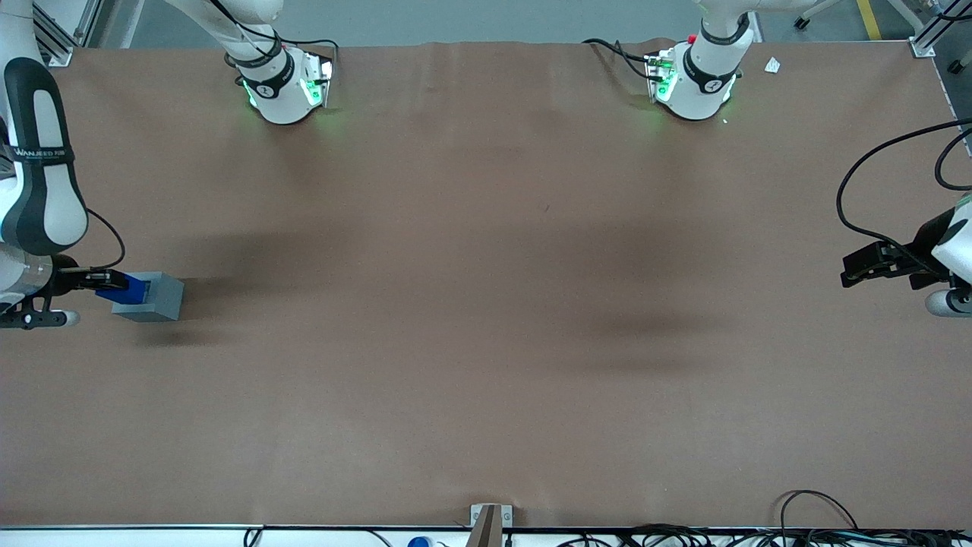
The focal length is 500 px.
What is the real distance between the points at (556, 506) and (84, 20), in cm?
300.9
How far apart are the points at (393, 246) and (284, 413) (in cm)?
43.0
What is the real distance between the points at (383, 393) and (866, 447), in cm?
97.6
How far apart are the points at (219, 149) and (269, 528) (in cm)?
90.2
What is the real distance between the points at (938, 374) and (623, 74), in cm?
97.9
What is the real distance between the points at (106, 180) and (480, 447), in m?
1.128
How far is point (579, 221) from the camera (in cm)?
118.1
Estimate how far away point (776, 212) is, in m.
1.184
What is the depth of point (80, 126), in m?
1.300
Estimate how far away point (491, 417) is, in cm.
102.7
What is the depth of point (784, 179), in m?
1.213
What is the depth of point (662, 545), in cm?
95.0
